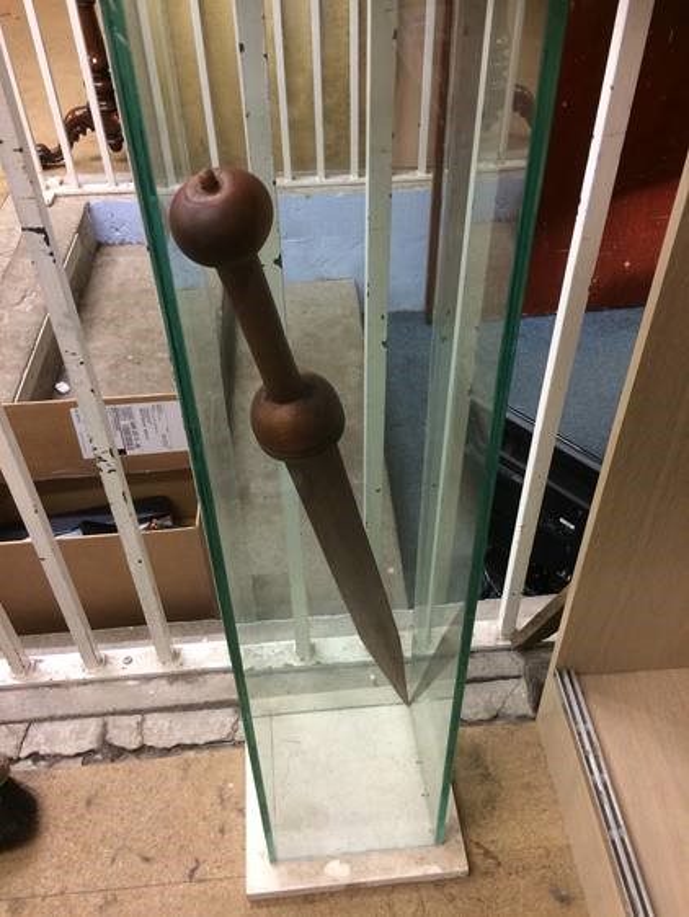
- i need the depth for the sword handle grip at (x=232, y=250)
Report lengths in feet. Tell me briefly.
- Close to 3.0 ft.
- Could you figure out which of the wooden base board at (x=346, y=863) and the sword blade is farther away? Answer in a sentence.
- My answer is the wooden base board.
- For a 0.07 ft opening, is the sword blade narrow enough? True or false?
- False
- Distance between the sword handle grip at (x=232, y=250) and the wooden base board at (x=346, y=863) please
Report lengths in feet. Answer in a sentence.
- It's about 2.7 ft.
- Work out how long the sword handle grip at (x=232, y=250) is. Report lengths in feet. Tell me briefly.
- Estimated 0.8 ft.
